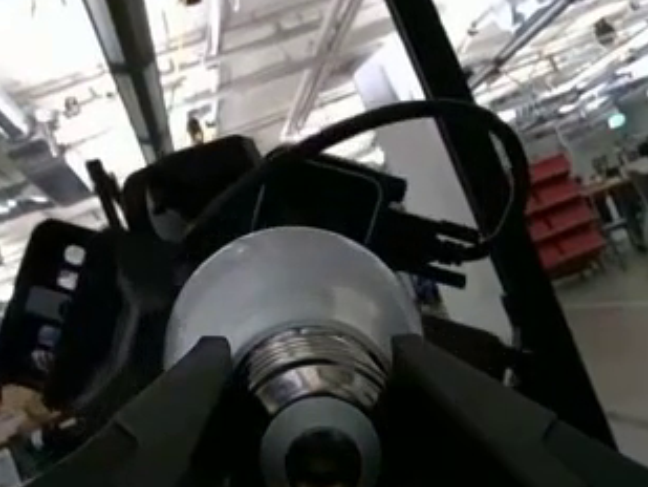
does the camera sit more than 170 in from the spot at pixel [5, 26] no
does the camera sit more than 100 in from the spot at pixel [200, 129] yes
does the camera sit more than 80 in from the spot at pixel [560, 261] yes
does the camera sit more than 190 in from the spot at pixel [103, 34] no
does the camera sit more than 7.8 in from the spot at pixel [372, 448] no
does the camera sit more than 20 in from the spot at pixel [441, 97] yes
